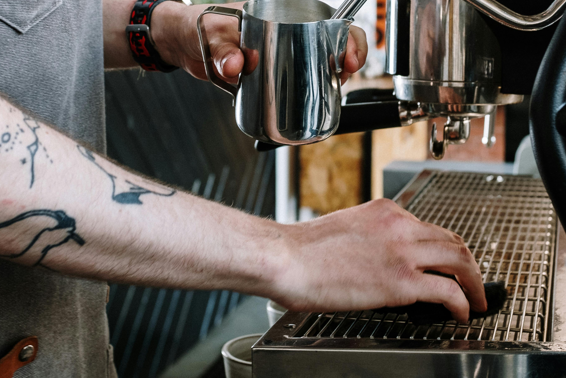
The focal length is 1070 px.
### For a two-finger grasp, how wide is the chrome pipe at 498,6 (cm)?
1.2 cm

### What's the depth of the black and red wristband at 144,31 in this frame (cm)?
95.3 cm

